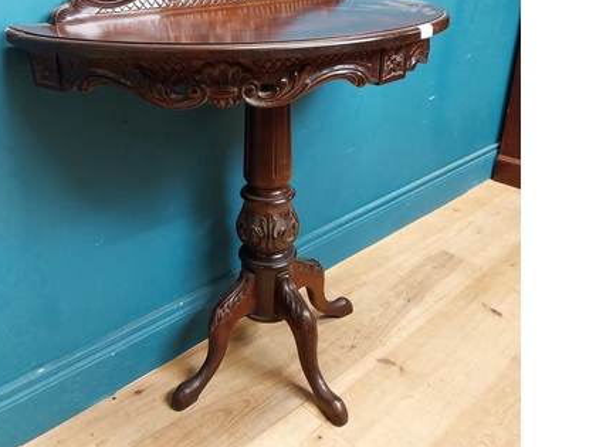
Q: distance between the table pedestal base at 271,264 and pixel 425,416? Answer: 1.4 feet
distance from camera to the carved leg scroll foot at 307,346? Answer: 5.4 feet
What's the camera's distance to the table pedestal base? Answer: 5.4 feet
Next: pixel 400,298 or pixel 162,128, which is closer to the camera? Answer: pixel 162,128
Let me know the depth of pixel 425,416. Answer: 5.4 feet
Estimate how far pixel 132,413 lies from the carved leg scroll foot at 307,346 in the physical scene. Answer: 1.2 feet
